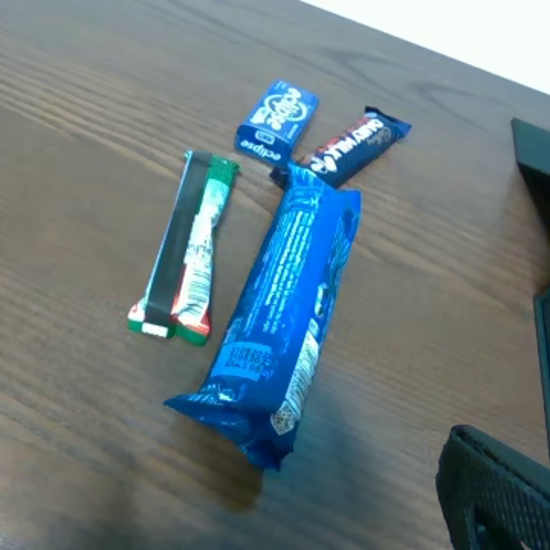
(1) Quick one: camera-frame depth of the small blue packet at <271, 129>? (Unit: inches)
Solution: 13.2 inches
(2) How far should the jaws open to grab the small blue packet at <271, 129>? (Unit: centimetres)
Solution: 3.8 centimetres
